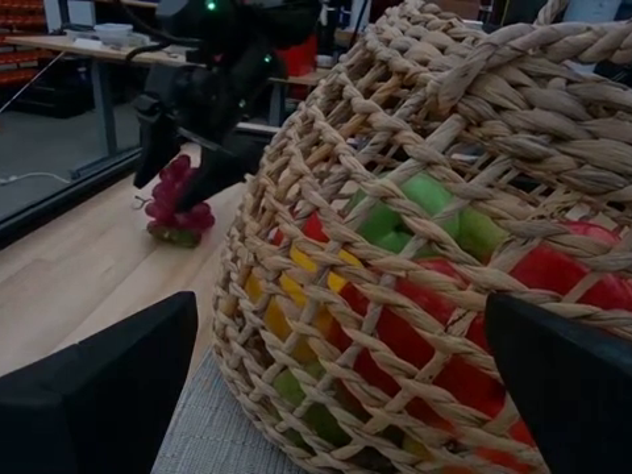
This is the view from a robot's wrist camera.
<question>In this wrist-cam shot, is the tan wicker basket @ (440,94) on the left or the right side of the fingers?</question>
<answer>right</answer>
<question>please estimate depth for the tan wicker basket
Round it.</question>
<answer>14 centimetres</answer>
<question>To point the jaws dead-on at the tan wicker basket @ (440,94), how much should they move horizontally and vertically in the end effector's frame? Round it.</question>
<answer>right: 3 centimetres / up: 5 centimetres</answer>
